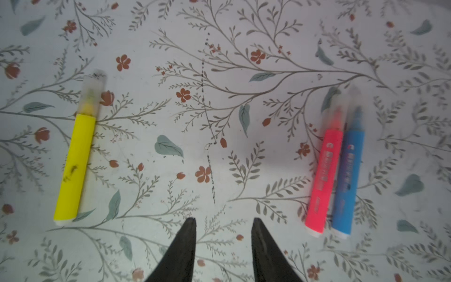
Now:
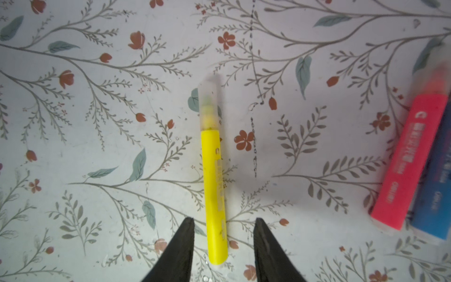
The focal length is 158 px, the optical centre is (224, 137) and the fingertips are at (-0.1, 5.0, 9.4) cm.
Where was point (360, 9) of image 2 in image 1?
[281, 68]
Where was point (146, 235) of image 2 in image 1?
[124, 267]
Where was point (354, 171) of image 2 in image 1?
[288, 189]
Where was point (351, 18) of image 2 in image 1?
[276, 74]
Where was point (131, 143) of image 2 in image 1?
[106, 187]
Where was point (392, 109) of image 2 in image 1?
[310, 140]
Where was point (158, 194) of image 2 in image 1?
[133, 229]
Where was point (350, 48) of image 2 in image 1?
[276, 96]
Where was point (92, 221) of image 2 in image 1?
[72, 263]
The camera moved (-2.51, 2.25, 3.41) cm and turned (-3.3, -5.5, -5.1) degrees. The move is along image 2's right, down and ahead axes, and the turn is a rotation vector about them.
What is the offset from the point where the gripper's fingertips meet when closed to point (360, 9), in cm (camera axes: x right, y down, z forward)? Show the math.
Match in image 1: (281, 68)
Lens distortion: small
Corrected for the turn = (281, 68) rotated by (3.3, 5.5, 5.1) degrees = (308, 60)
Shift in x = 308 - 360 = -52 px
Pixels from centre = 308 - 224 = 84 px
Depth = (focal length · move right - pixels from centre · move ahead) / shift = (158 · (-2.51) - 84 · 3.41) / (-52) = (-396.58 - 286.44) / (-52) = -683.02 / (-52) = 13.1 cm
Right of the camera ≈ 11.4 cm
Down from the camera ≈ -9.9 cm
From the fingertips = (right, down, depth) - fingertips = (11.4, -9.9, 13.1) - (-0.1, 5.0, 9.4) = (11.5, -14.9, 3.7) cm
If I closed now, would that point be between the fingertips? no
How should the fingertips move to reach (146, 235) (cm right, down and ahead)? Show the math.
Match in image 1: (124, 267)
Lens distortion: small
Corrected for the turn = (124, 267) rotated by (3.3, 5.5, 5.1) degrees = (138, 238)
Shift in x = 138 - 146 = -8 px, too small to triangulate
Estimated depth ≈ 13.5 cm
Right of the camera ≈ -6.6 cm
Down from the camera ≈ 7.9 cm
From the fingertips = (right, down, depth) - fingertips = (-6.6, 7.9, 13.5) - (-0.1, 5.0, 9.4) = (-6.5, 2.9, 4.1) cm
If I closed now, would that point be between the fingertips? no
